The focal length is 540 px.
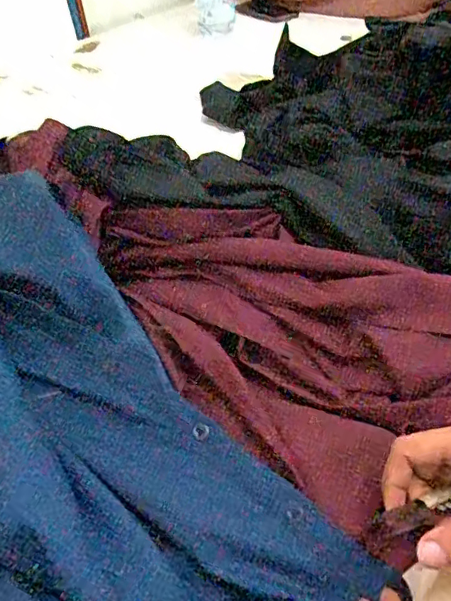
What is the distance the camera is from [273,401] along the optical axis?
0.399m

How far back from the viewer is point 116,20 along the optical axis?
1389 mm

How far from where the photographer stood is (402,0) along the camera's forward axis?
3.722 feet

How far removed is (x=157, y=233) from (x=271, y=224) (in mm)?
104

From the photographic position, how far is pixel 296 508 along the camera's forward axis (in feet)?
1.180

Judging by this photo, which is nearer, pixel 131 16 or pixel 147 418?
pixel 147 418

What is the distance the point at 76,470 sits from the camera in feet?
1.236

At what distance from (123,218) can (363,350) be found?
23.9cm

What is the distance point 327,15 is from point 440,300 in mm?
1002

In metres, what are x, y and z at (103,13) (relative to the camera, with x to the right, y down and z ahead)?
(-0.324, -0.761, 1.386)

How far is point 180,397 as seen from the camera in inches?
15.90

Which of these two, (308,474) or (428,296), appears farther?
(428,296)

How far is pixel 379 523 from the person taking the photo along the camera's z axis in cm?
34.6

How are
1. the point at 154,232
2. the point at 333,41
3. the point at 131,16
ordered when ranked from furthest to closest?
1. the point at 131,16
2. the point at 333,41
3. the point at 154,232

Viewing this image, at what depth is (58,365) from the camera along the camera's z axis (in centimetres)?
42.0

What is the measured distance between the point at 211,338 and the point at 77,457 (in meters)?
0.129

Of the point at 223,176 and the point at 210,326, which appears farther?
the point at 223,176

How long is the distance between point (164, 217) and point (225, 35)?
87.5 centimetres

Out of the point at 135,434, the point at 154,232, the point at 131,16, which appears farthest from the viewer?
the point at 131,16

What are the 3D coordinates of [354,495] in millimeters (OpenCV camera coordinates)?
(85, 129, 362)

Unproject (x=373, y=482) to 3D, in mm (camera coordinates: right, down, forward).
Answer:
(99, 121, 365)

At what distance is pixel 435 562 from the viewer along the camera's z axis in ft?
0.943

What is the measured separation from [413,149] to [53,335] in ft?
1.467
